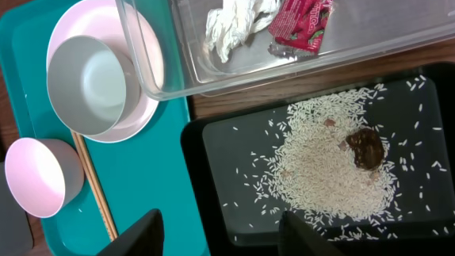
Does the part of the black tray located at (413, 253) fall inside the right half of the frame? Yes
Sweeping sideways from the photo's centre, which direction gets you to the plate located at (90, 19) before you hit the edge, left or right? Left
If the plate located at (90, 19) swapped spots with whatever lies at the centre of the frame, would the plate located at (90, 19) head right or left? Right
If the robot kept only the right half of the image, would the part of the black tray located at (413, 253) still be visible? Yes
